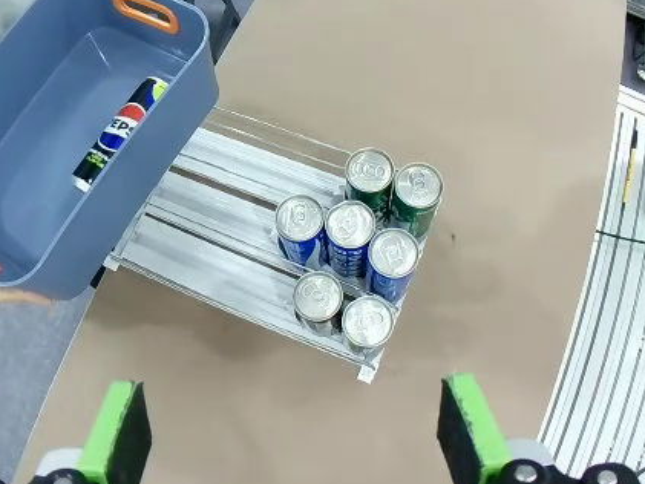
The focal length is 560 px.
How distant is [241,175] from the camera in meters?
0.73

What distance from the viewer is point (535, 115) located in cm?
74.6

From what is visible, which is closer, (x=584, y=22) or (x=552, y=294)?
(x=552, y=294)

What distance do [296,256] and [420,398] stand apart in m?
0.23

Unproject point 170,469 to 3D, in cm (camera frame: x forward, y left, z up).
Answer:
(62.4, 18.4, -28.2)

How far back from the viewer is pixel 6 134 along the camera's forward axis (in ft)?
1.66

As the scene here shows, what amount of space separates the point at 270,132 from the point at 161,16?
0.29 metres

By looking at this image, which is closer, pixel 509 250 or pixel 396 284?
pixel 396 284

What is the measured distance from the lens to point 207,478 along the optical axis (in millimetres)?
621

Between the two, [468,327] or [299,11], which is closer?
[468,327]

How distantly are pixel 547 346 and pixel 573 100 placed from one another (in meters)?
0.37

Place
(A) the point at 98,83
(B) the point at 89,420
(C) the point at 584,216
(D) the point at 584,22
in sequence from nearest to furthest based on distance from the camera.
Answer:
(A) the point at 98,83 → (B) the point at 89,420 → (C) the point at 584,216 → (D) the point at 584,22

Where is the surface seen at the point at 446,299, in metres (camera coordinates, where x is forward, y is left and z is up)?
(0.674, -0.155, -0.072)

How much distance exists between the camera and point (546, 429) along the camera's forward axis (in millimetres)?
737

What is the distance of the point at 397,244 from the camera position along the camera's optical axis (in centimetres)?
55.0

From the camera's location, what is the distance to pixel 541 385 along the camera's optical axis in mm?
637

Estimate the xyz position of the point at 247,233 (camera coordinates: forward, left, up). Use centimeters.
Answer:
(70.3, 9.6, 1.1)

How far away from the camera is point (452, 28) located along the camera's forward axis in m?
0.79

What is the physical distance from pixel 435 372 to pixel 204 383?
283mm

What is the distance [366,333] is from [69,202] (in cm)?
31.5

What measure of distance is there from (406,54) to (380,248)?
0.38 m

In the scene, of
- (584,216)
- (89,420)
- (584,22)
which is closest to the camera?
(89,420)

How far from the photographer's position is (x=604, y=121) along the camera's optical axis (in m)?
0.74
